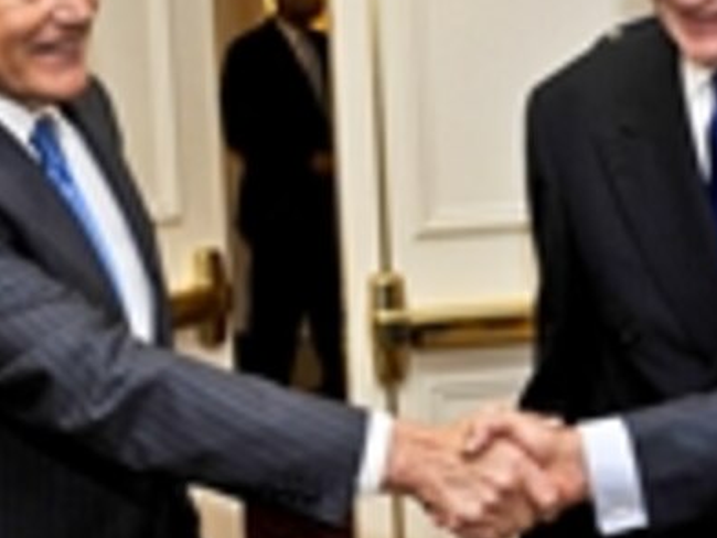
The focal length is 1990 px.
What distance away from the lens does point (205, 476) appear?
6.72 feet

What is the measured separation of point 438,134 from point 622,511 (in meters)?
1.61

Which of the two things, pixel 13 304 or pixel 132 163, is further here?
pixel 132 163

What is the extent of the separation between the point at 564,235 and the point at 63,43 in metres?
0.65

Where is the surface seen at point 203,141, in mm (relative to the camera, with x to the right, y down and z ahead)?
(-298, -245, 3911)

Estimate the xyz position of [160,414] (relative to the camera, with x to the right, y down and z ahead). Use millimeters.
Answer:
(-201, 148, 2033)

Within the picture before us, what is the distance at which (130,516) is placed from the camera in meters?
2.08

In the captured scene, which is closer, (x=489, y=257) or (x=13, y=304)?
(x=13, y=304)

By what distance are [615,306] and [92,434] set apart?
0.65 metres

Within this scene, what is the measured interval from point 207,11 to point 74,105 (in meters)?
1.59

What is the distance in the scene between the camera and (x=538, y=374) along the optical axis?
2442 millimetres

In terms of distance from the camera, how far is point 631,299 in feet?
7.52

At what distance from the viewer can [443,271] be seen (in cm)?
377

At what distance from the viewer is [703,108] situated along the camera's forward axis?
2325 mm

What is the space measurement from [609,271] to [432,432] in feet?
0.92

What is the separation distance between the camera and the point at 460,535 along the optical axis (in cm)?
231

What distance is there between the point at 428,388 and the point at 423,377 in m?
0.02

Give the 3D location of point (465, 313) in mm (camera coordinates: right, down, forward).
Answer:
(201, 84, 3732)

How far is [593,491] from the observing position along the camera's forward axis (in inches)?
88.0

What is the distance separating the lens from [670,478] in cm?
219

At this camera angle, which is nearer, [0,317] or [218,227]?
[0,317]
